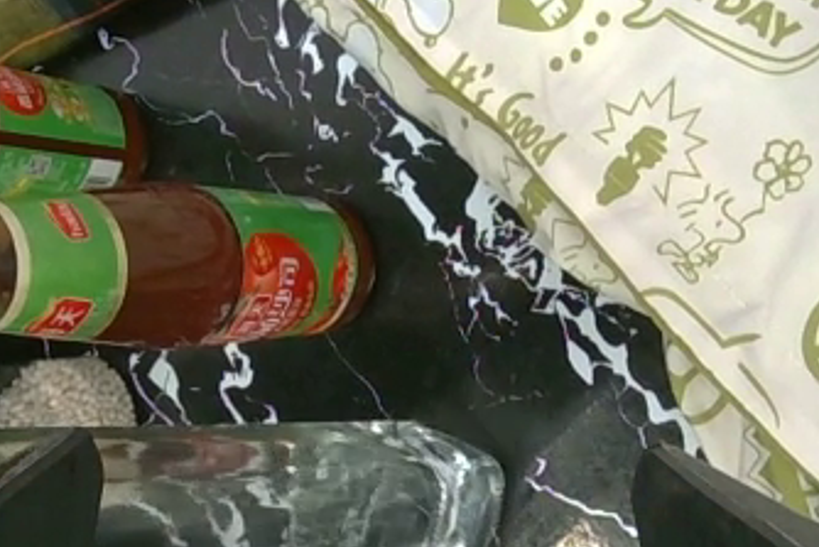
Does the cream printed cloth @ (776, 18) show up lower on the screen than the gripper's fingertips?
no

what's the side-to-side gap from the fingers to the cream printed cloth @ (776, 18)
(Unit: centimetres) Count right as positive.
+10.9

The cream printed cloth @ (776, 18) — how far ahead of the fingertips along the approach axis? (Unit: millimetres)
143

